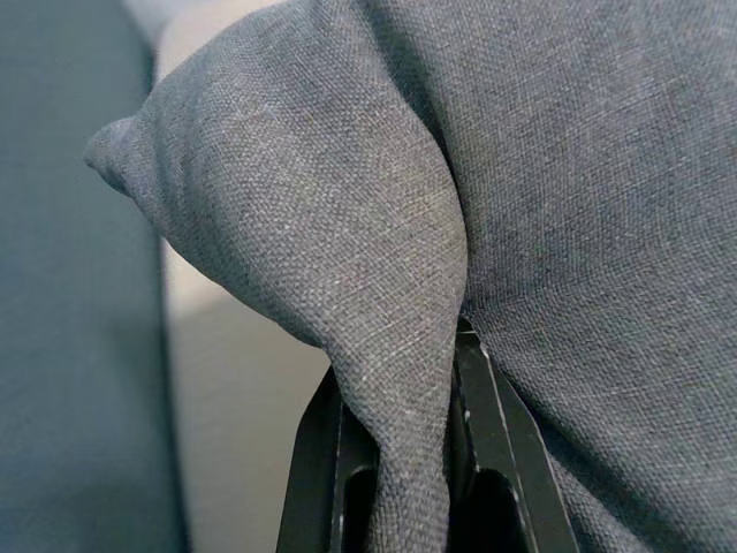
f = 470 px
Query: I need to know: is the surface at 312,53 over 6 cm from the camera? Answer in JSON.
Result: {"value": true}
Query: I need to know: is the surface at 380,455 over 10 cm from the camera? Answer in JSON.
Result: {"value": false}
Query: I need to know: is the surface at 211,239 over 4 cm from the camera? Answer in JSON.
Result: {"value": true}
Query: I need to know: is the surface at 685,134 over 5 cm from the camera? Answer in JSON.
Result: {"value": true}
